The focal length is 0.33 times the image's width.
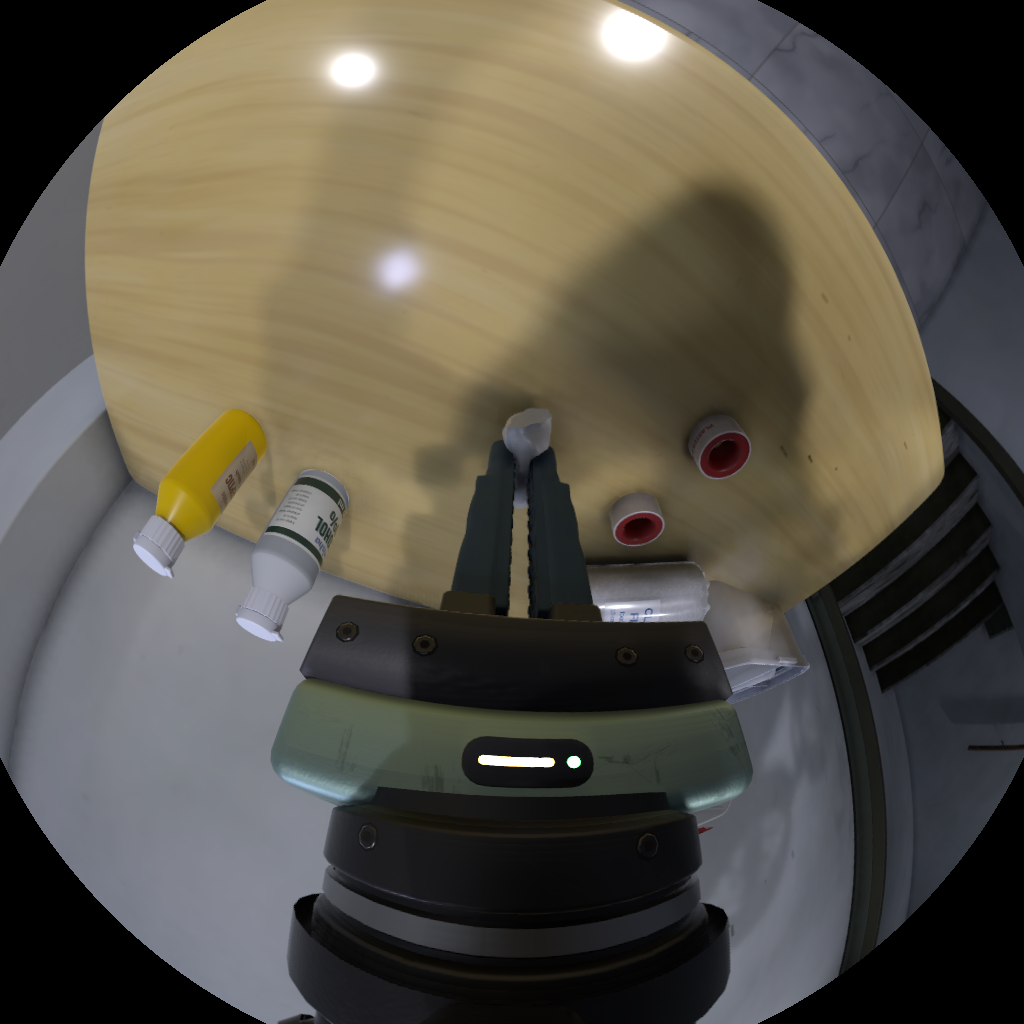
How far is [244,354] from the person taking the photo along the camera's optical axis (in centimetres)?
13.7

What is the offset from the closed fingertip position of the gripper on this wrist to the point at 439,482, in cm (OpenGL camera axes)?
(-4.9, -0.9, -3.8)

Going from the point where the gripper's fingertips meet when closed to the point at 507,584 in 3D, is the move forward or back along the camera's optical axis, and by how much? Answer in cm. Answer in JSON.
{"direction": "back", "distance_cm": 8.1}

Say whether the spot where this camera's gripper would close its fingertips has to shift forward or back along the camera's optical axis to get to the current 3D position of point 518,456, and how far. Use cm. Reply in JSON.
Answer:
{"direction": "back", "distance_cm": 2.7}

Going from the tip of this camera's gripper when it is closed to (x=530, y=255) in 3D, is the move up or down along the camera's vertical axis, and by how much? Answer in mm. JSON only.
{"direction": "up", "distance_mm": 76}

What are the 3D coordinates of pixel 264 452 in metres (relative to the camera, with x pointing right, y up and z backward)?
(-0.162, 0.039, -0.181)

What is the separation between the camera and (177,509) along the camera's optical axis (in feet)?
0.375

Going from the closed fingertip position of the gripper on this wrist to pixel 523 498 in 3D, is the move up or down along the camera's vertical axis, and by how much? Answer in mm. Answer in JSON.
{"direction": "down", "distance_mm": 21}

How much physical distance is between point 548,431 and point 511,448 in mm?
19

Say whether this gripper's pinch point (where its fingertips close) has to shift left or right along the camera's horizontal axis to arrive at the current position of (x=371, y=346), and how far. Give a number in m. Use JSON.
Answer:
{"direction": "left", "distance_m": 0.072}

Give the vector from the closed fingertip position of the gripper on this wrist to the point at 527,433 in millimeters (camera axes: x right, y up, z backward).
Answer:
(1, 5, 31)

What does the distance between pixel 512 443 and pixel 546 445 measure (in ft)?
0.050

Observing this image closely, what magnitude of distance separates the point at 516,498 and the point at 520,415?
3.8 cm

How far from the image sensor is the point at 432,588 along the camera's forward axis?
296mm

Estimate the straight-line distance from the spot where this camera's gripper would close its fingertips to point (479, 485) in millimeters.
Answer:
49

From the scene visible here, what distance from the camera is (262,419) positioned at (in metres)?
0.169

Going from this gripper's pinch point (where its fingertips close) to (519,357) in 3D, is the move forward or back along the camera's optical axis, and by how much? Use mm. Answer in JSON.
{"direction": "back", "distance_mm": 21}

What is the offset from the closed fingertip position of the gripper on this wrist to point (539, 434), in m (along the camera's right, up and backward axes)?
(0.007, 0.005, 0.028)

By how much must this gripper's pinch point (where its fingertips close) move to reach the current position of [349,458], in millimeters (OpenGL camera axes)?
(-104, 6, -26)

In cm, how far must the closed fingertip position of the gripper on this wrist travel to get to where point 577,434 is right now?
3.4
